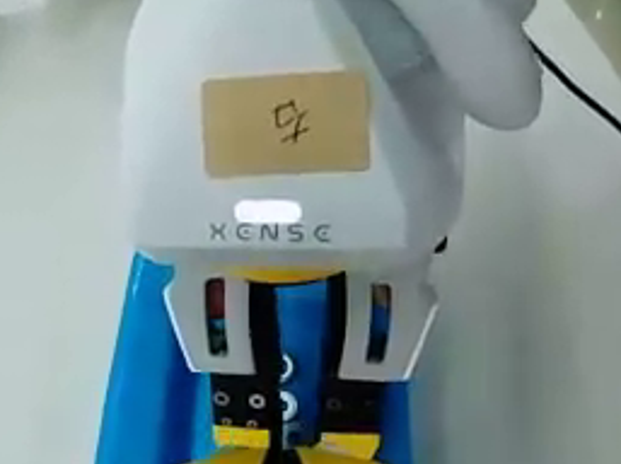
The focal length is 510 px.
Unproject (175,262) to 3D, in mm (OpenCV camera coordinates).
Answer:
(-23, 5, 83)

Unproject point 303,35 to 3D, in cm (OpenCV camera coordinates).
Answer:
(-0.1, -2.9, 7.2)

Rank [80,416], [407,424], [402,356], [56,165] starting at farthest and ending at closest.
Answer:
1. [56,165]
2. [80,416]
3. [407,424]
4. [402,356]

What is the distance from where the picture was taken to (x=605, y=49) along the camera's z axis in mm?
1615

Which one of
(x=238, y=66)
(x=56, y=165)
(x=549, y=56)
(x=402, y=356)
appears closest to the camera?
(x=238, y=66)

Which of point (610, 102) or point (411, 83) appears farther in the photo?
point (610, 102)

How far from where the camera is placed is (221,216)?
7.6cm

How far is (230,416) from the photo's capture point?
167 millimetres

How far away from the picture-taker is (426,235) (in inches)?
3.22

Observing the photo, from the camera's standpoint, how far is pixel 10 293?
0.28m

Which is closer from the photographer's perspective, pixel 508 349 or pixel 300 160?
pixel 300 160

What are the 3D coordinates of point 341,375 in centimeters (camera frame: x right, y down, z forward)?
(1.0, 4.6, 16.0)

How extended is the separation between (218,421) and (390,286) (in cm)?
7.6

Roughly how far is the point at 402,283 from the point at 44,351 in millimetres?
214

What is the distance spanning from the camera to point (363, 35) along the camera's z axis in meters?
0.07

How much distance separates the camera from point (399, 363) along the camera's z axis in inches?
6.25

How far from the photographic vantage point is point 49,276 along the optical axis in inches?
11.36

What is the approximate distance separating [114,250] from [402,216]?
26.1cm

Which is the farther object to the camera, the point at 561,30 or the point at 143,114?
the point at 561,30

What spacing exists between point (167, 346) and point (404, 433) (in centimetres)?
12.5

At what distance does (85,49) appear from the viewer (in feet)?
1.47

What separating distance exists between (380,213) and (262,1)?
0.122ft

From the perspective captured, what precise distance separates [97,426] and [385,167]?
226mm
